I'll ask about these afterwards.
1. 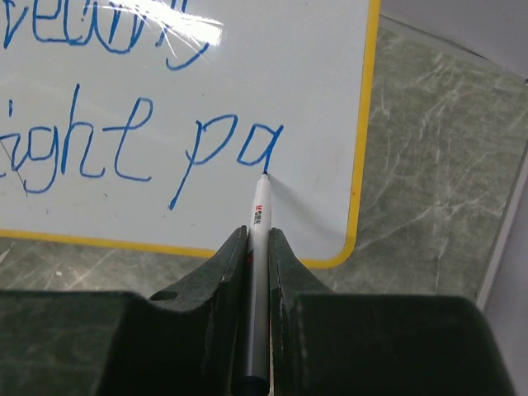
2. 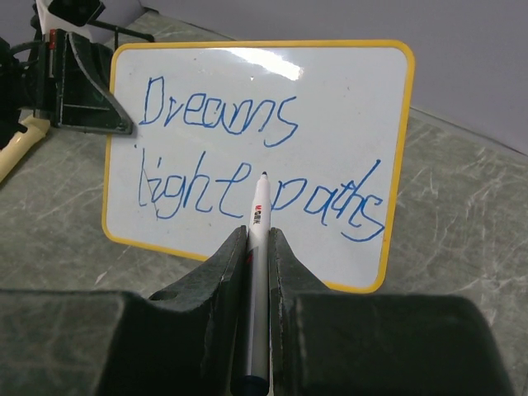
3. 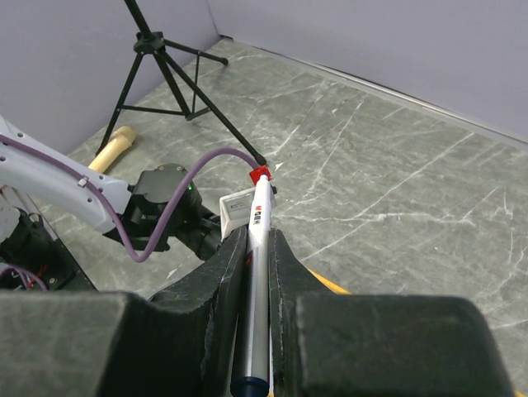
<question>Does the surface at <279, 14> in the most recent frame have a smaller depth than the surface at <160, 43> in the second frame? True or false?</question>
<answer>False.</answer>
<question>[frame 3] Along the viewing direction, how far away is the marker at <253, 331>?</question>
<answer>About 9.2 cm.</answer>
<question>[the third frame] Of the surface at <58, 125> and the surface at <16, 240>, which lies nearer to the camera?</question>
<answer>The surface at <16, 240>.</answer>
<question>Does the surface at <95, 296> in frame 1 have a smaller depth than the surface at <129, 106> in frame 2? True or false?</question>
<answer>True.</answer>
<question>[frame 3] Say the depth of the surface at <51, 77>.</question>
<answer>About 77.5 cm.</answer>
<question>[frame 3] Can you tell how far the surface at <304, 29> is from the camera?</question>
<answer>About 81.7 cm.</answer>
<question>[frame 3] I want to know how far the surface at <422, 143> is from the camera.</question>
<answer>About 65.2 cm.</answer>
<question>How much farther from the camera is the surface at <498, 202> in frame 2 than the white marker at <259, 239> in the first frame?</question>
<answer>41.9 cm.</answer>
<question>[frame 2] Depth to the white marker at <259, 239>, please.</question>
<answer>About 13.3 cm.</answer>
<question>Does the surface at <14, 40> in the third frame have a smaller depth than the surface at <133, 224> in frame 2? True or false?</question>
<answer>False.</answer>
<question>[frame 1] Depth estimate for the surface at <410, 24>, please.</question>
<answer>About 53.8 cm.</answer>
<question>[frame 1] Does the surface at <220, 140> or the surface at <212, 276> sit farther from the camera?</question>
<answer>The surface at <220, 140>.</answer>
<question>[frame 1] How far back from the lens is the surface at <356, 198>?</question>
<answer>About 19.2 cm.</answer>
